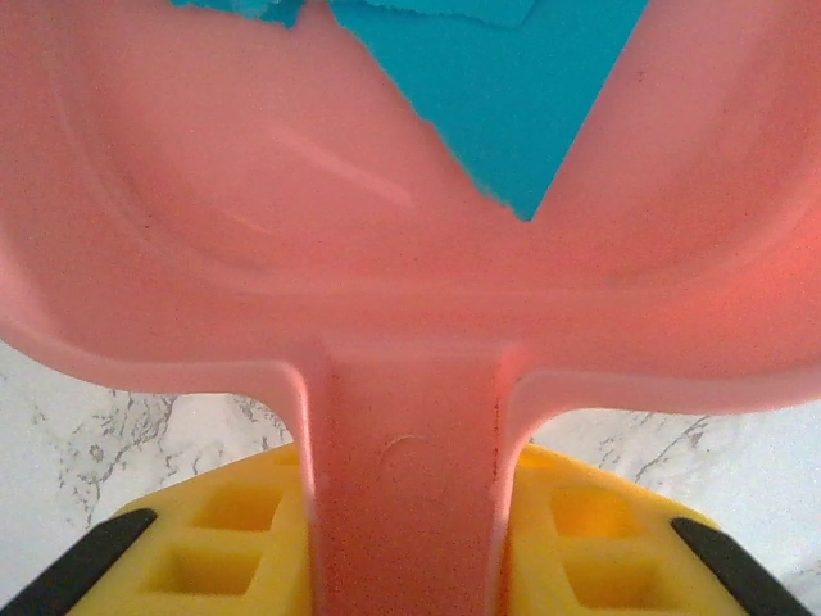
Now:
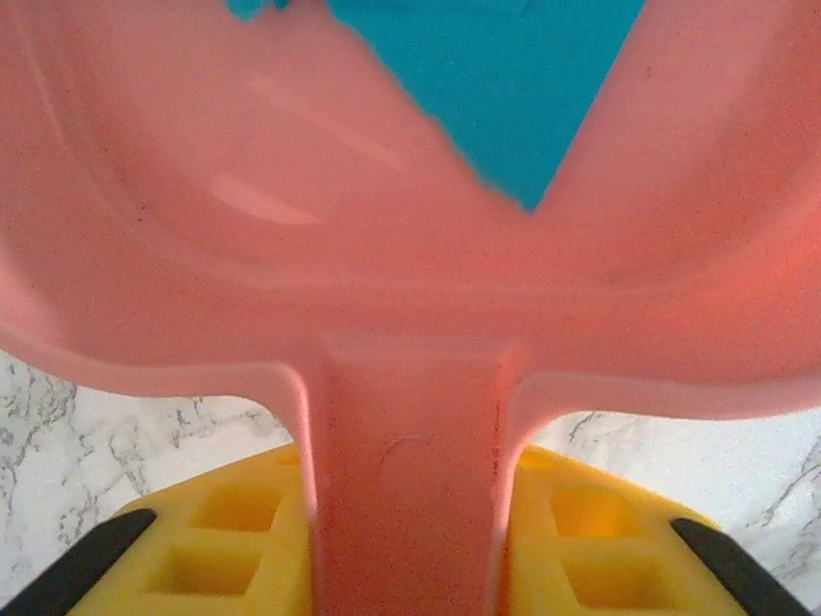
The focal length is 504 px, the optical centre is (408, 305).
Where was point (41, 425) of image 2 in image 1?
[132, 445]
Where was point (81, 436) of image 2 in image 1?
[168, 457]
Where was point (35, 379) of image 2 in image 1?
[133, 401]
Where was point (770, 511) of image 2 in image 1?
out of view
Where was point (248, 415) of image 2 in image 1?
hidden
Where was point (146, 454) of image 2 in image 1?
hidden
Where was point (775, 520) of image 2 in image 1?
out of view
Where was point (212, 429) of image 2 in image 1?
hidden
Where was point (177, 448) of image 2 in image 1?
hidden
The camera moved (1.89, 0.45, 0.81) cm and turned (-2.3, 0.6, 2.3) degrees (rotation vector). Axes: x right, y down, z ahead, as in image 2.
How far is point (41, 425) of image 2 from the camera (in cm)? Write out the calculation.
Same point in image 1: (132, 445)
Lens distortion: small
Corrected for the turn = (132, 445) rotated by (2.3, -0.6, -2.3) degrees = (134, 435)
Parallax in x = 134 - 41 = 93 px
Pixels from centre = 134 - 408 = -274 px
Depth = (focal length * move right - pixels from centre * move ahead) / parallax = (504 * 1.89 - (-274) * 0.81) / 93 = (952.56 - (-221.94)) / 93 = 1174.5 / 93 = 12.6 cm
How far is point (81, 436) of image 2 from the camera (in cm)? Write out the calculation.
Same point in image 1: (168, 457)
Lens distortion: small
Corrected for the turn = (168, 457) rotated by (2.3, -0.6, -2.3) degrees = (170, 445)
Parallax in x = 170 - 81 = 89 px
Pixels from centre = 170 - 408 = -238 px
Depth = (focal length * move right - pixels from centre * move ahead) / parallax = (504 * 1.89 - (-238) * 0.81) / 89 = (952.56 - (-192.78)) / 89 = 1145.34 / 89 = 12.9 cm
